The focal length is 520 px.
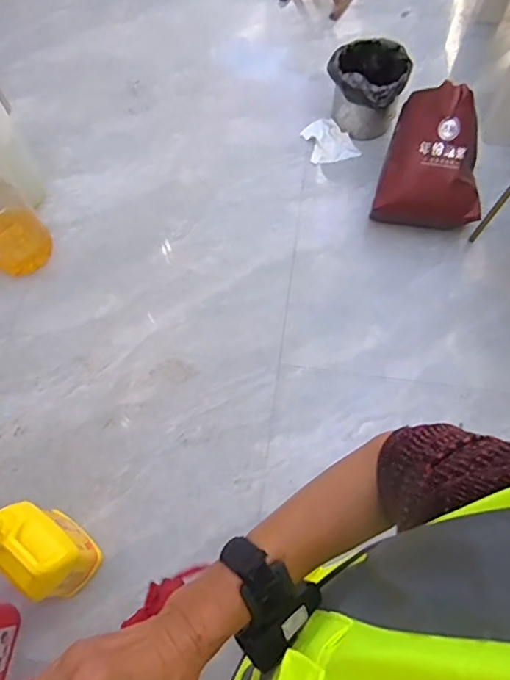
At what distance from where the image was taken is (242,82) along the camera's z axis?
2.04 metres

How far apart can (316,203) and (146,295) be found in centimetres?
63.2

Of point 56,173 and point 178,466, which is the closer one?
point 178,466

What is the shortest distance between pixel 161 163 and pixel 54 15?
95.4 cm

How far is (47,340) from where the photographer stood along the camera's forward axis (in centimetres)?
153.4

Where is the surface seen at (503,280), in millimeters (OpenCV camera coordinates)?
(757, -180, 1569)

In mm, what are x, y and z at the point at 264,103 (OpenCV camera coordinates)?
(35, -913, 1988)

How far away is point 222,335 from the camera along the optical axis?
1.53 metres

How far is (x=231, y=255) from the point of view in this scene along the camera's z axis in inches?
64.72

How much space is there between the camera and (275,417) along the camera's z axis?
1412 mm

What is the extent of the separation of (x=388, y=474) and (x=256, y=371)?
109.7 centimetres

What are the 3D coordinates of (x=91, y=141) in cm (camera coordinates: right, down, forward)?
(-60.7, -73.8, 191.5)

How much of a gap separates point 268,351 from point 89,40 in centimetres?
159.5

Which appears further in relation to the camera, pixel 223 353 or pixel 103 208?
pixel 103 208

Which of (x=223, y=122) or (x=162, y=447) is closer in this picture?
(x=162, y=447)

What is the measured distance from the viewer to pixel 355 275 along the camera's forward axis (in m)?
1.59

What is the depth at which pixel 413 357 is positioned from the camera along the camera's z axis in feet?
4.93

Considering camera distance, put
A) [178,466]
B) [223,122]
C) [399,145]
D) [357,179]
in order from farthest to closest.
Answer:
[223,122] → [357,179] → [399,145] → [178,466]

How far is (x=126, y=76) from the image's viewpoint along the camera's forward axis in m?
2.03

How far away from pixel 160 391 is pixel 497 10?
6.731 ft

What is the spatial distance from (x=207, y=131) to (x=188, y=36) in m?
0.52

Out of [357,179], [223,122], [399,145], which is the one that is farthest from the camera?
[223,122]

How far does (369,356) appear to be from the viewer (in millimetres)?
1495
